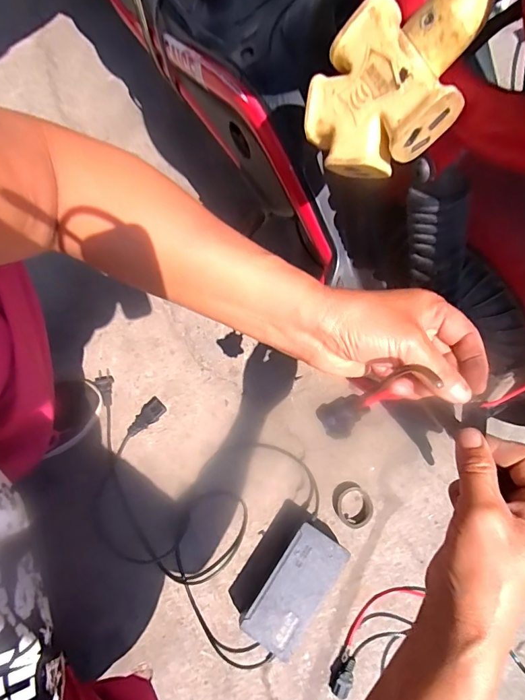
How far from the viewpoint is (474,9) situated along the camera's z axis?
0.803 ft

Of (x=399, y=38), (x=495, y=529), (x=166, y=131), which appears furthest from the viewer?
(x=166, y=131)

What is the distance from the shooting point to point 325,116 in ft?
0.955

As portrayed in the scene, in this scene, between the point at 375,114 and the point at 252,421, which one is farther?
the point at 252,421

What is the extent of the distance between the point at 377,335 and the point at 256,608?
0.447 m

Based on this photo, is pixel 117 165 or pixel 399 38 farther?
pixel 117 165

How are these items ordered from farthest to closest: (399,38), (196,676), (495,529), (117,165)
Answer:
1. (196,676)
2. (117,165)
3. (399,38)
4. (495,529)

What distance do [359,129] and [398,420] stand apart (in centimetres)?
50.0

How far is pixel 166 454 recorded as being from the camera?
635 millimetres

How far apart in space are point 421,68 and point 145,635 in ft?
2.252

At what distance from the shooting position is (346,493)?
0.618 metres

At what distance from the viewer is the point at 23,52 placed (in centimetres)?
87.3

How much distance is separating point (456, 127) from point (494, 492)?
238mm

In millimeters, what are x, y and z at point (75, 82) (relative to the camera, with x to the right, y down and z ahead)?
(-367, -516, 862)

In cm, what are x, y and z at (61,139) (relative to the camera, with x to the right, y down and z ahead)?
(-13.3, -13.6, 28.5)

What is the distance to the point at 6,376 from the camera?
320 millimetres

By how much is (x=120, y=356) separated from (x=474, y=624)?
1.962 feet

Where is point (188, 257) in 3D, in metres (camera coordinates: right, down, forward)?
(-0.051, -0.062, 0.291)

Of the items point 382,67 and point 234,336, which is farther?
point 234,336

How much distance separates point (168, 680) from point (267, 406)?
0.416 m

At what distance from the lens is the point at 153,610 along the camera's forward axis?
553 mm

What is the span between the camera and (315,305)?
0.273 meters

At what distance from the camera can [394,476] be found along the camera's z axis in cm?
63.4
